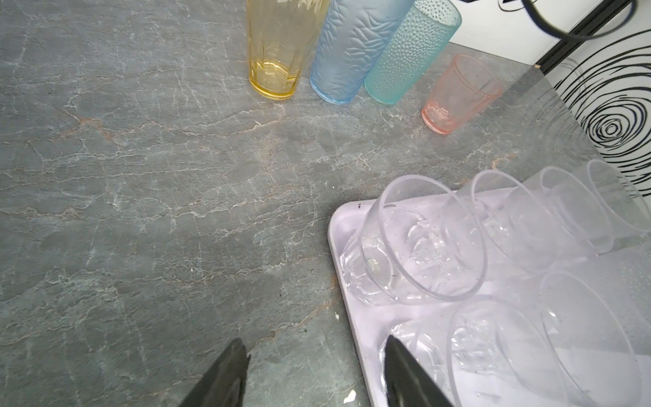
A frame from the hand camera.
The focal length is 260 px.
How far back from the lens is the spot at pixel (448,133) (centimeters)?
39.2 cm

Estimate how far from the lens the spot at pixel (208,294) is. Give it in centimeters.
19.5 cm

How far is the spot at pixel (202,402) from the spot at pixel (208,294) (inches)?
5.8 in

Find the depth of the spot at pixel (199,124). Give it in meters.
0.257 m

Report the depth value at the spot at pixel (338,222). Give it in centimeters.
25.0 cm

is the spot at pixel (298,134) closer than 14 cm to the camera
No

